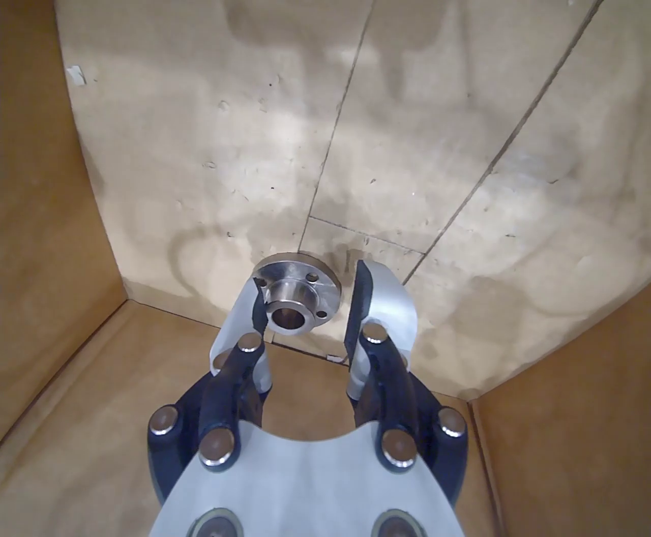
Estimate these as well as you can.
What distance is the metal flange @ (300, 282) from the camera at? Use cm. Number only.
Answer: 14
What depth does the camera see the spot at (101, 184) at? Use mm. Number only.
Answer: 127
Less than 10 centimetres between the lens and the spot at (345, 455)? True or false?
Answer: true
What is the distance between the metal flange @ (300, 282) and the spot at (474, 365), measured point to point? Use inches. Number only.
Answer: 5
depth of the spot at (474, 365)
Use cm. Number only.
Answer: 17
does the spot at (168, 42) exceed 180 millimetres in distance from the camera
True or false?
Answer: false
